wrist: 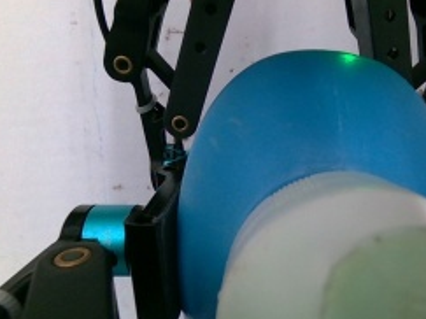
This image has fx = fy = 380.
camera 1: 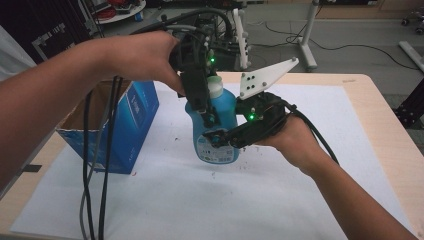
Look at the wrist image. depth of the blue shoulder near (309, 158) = 6.7 cm
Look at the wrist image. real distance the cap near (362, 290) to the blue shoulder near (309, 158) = 2.6 cm
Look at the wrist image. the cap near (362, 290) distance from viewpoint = 4.7 cm
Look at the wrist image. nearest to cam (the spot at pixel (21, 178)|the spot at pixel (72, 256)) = the spot at pixel (72, 256)
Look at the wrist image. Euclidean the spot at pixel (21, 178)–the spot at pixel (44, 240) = 5.2 cm
